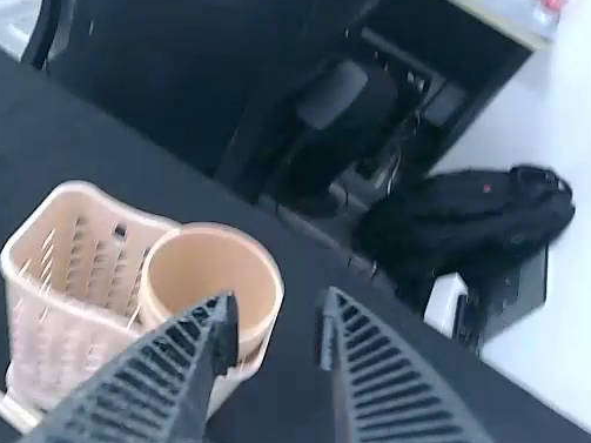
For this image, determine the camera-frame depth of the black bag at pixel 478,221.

roughly 120.0 centimetres

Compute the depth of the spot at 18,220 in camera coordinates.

roughly 44.9 centimetres

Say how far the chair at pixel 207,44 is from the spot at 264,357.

roughly 42.1 centimetres

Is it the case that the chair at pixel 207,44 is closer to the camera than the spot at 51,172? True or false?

false

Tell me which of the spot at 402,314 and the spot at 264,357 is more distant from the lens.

the spot at 402,314

